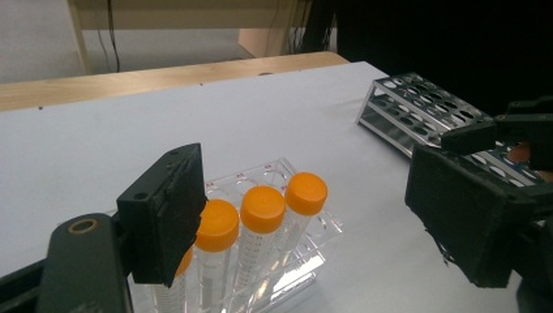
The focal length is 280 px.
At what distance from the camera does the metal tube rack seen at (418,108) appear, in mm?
About 350 mm.
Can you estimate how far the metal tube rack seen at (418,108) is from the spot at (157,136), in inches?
It's about 12.5 in.
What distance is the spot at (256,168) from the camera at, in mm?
Roughly 220 mm.
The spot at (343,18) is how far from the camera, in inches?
The camera is 57.7 in from the spot at (343,18).
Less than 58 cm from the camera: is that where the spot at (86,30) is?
No.
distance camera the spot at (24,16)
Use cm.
Depth: 205.5 cm.
